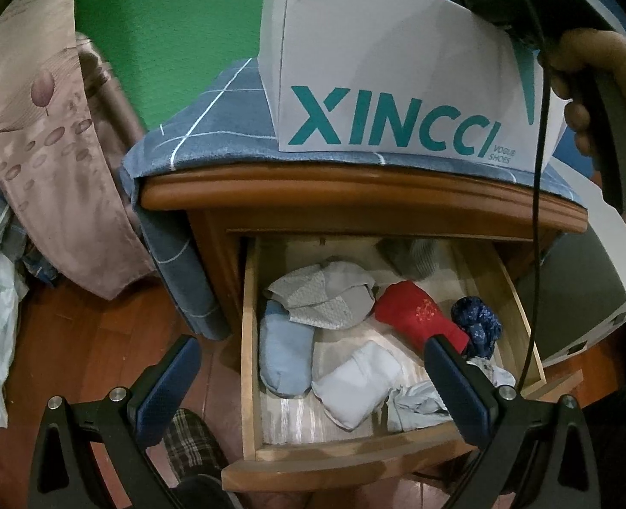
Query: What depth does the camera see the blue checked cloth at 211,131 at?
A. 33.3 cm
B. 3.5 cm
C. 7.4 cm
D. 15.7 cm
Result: D. 15.7 cm
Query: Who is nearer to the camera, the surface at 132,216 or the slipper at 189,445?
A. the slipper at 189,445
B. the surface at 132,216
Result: A. the slipper at 189,445
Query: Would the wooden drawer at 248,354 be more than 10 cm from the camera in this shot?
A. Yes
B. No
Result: A. Yes
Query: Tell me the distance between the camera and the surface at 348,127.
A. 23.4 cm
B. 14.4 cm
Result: B. 14.4 cm
